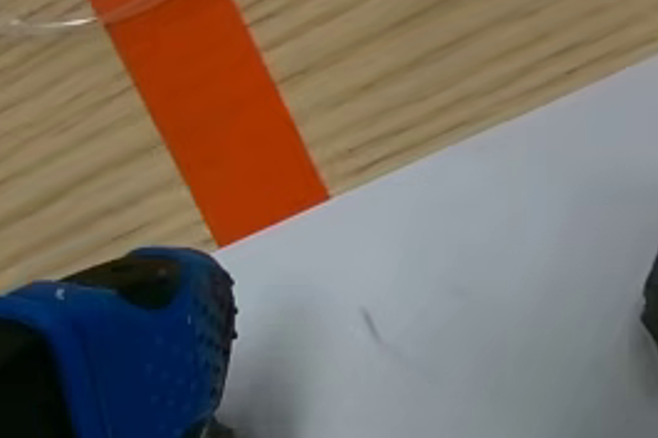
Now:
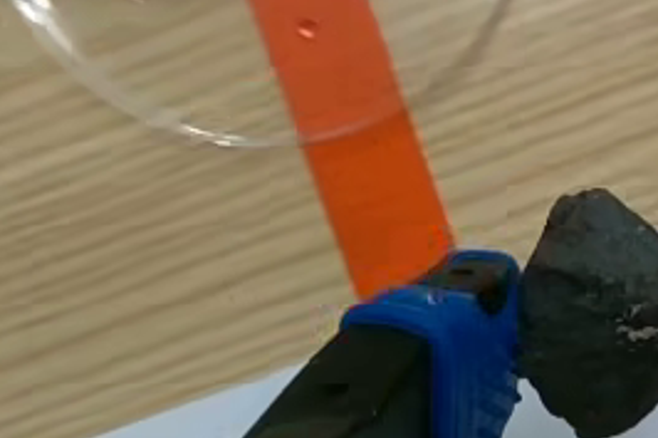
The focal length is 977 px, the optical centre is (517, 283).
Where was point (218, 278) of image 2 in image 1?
[43, 190]
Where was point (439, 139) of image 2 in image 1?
[260, 1]
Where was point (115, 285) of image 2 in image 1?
out of view
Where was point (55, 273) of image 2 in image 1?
out of view
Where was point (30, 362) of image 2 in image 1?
out of view
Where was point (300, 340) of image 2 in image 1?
hidden
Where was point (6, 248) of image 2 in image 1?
out of view
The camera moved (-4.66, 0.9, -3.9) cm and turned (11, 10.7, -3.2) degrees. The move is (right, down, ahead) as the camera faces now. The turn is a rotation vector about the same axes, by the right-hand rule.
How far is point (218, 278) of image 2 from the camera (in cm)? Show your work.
In image 1: (43, 190)
Lens distortion: small
Without the rotation = (43, 190) rotated by (-11, -10.7, 3.2) degrees = (-205, 344)
Disparity in x = -205 - 218 = -423 px
Pixels from centre = -205 - 517 = -722 px
Depth = (focal length × move right - pixels from centre × move ahead) / disparity = (977 × (-4.66) - (-722) × (-3.9)) / (-423) = (-4552.82 - 2815.8) / (-423) = -7368.62 / (-423) = 17.4 cm
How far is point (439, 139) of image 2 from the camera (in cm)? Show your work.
In image 1: (260, 1)
Lens distortion: small
Without the rotation = (260, 1) rotated by (-11, -10.7, 3.2) degrees = (78, 165)
Disparity in x = 78 - 439 = -361 px
Pixels from centre = 78 - 517 = -439 px
Depth = (focal length × move right - pixels from centre × move ahead) / disparity = (977 × (-4.66) - (-439) × (-3.9)) / (-361) = (-4552.82 - 1712.1) / (-361) = -6264.92 / (-361) = 17.4 cm
